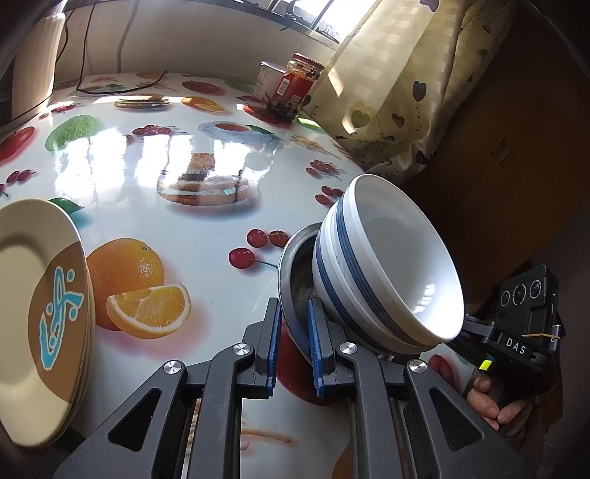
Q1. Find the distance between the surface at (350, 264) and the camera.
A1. 95 mm.

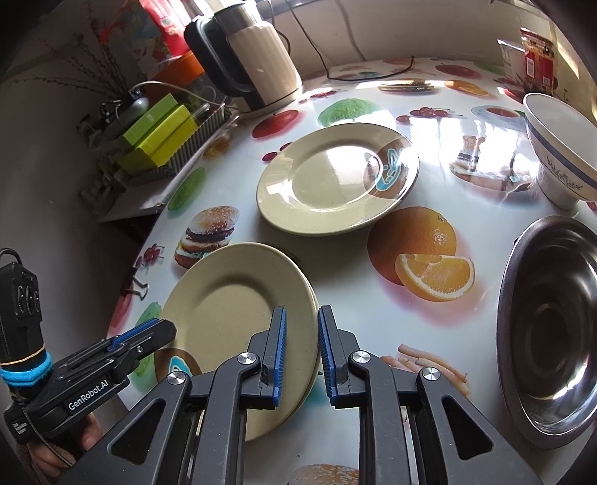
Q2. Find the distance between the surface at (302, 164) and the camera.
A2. 219 mm.

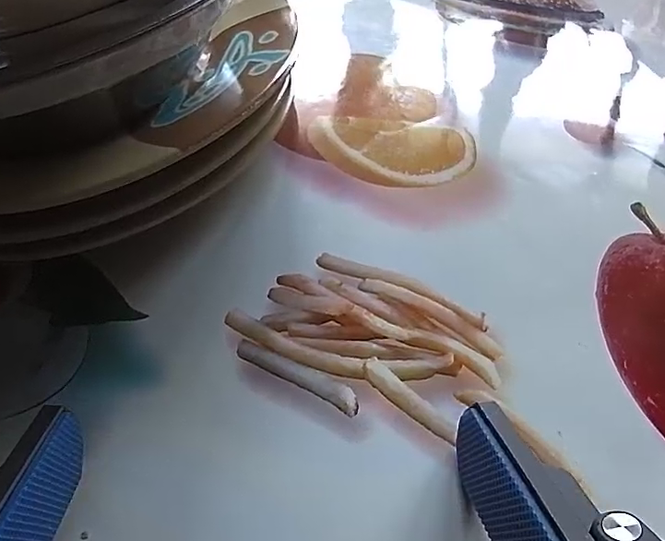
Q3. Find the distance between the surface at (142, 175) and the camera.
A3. 126 mm.

